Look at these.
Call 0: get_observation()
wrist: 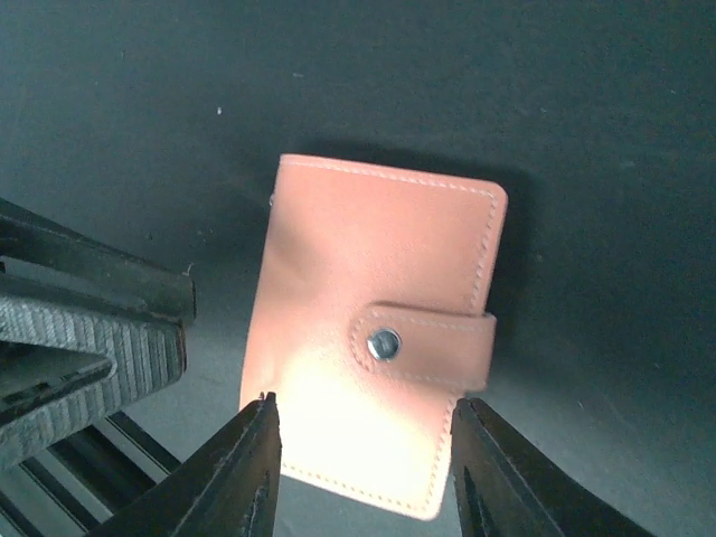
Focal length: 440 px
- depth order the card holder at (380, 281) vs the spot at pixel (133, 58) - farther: The spot at pixel (133, 58)
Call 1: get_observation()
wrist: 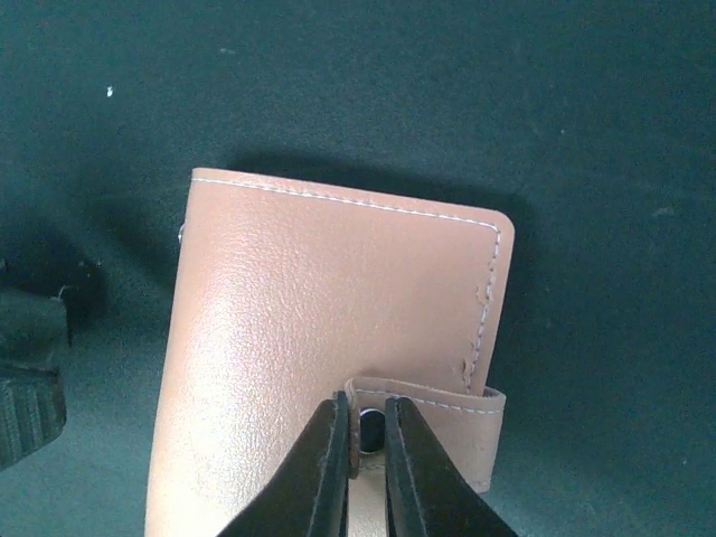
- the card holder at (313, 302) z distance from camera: 10 cm
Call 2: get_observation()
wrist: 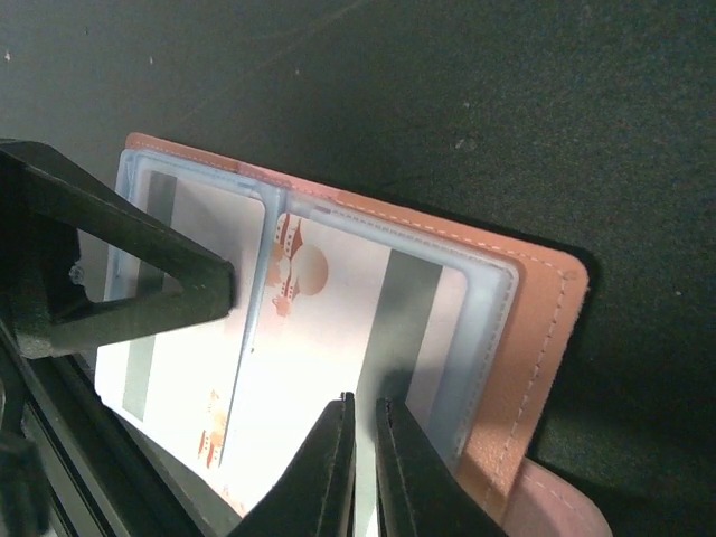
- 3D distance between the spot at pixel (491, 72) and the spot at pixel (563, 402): 7 cm
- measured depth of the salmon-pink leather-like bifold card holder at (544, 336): 8 cm
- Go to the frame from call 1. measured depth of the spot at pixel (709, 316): 10 cm
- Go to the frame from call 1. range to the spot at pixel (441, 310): 10 cm
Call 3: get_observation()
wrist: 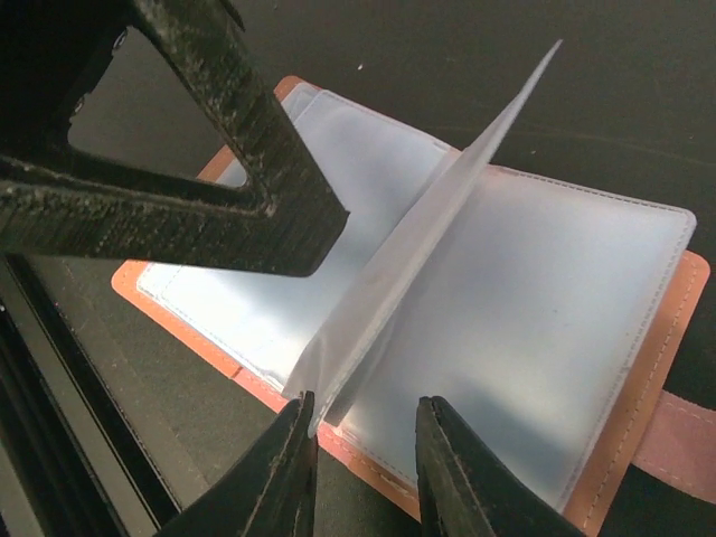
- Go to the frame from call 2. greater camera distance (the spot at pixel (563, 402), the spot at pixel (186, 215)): The spot at pixel (186, 215)
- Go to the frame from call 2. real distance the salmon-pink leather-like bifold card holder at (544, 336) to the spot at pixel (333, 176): 6 cm
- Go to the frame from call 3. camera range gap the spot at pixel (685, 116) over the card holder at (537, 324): 3 cm
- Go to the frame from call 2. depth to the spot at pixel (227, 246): 12 cm
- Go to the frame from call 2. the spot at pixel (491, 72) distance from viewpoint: 9 cm
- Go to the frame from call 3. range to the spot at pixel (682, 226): 12 cm
